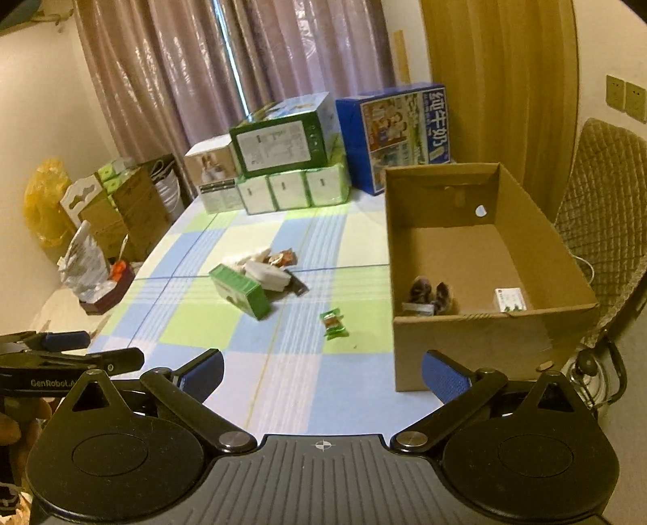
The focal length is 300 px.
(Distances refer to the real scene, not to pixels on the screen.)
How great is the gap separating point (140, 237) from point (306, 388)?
1.29 metres

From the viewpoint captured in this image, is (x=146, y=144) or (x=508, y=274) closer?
(x=508, y=274)

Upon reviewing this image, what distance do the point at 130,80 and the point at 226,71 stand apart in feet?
2.32

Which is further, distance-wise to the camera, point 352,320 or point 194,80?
point 194,80

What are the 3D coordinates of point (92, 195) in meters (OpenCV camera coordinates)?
(-1.284, -0.468, 1.271)

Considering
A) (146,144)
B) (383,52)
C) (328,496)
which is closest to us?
(328,496)

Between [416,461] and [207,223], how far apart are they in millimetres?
789

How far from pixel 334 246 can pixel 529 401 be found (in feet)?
1.68

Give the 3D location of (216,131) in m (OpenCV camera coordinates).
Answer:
(-0.628, -0.873, 1.553)

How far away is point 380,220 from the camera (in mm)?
598

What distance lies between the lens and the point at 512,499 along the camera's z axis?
34mm

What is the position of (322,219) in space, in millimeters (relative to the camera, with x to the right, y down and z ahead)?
(-3, -128, 640)

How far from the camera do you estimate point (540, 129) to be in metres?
0.65

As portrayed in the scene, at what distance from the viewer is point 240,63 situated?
1.24m

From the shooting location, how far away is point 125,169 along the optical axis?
1.30m

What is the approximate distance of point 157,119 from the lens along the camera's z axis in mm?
1454

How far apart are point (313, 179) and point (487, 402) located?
2.056ft

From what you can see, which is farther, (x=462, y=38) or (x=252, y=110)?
(x=252, y=110)

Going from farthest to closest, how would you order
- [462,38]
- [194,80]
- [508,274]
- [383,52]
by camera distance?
[194,80]
[383,52]
[462,38]
[508,274]

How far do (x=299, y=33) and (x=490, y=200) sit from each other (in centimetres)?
132.9

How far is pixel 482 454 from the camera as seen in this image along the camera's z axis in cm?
4.8

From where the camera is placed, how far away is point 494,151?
73.4cm

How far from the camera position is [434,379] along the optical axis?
4.36 inches
